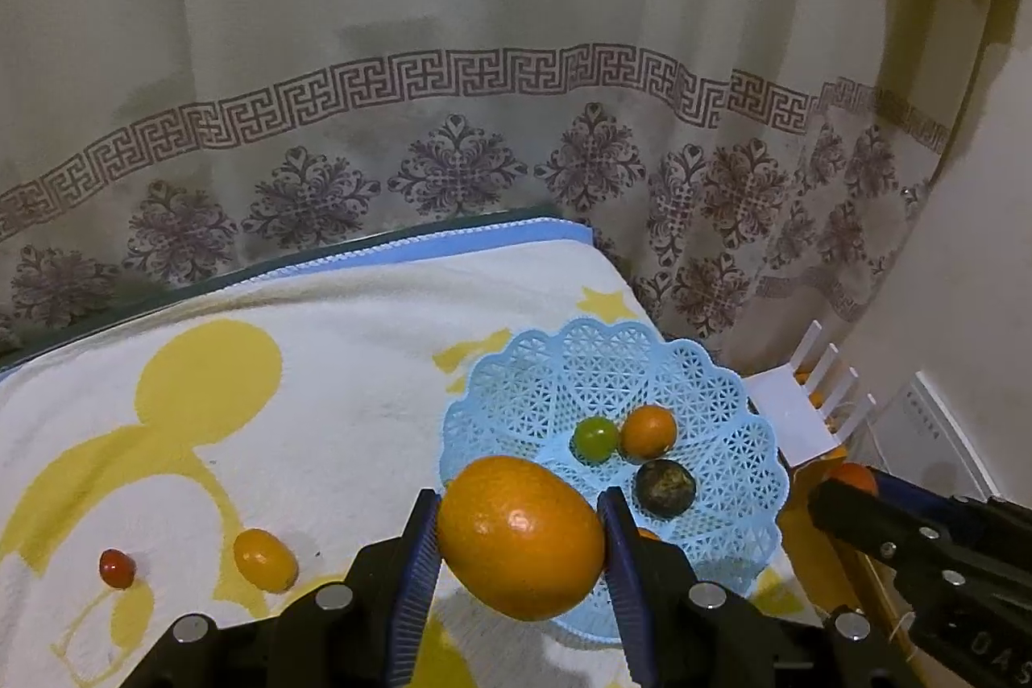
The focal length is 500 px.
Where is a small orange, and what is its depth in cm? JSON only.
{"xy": [648, 434], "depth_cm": 31.5}
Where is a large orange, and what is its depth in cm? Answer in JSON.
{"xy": [523, 540], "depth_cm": 9.4}
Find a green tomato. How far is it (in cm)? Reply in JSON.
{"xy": [594, 441], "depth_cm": 31.9}
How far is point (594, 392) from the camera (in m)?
0.35
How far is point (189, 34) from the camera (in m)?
0.27
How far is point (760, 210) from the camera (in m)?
0.51
